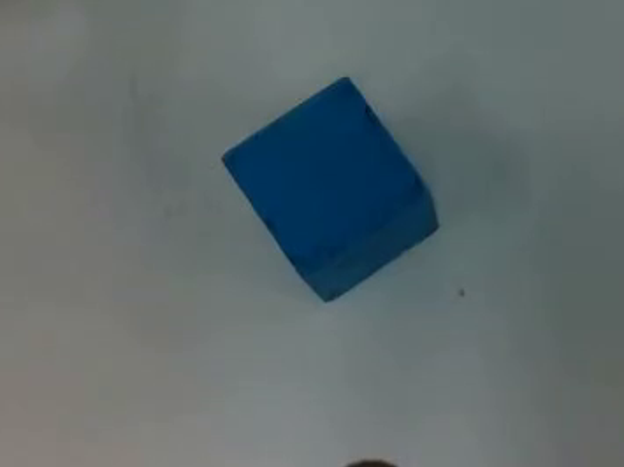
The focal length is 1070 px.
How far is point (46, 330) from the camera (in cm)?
38.4
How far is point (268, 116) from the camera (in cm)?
39.9
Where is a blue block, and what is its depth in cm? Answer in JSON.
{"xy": [326, 186], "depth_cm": 33.8}
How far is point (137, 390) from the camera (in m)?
0.377
